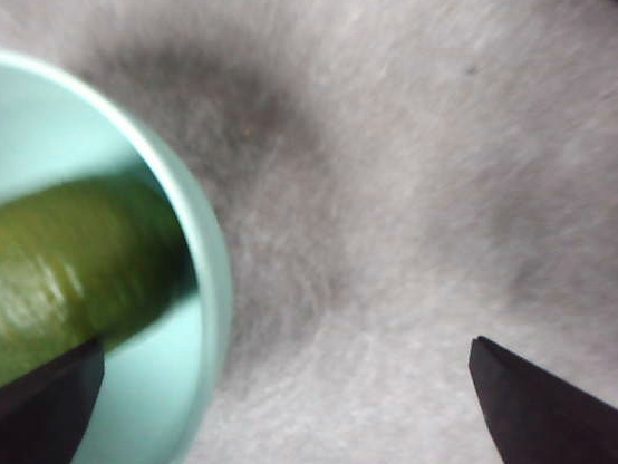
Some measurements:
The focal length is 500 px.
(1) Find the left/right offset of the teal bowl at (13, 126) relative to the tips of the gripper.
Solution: Around 7.2 centimeters left.
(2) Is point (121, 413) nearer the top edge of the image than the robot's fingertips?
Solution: No.
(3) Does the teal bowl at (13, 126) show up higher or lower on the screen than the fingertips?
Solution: The teal bowl at (13, 126) is higher in the photo.
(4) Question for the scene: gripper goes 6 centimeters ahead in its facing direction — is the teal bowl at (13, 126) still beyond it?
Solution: no
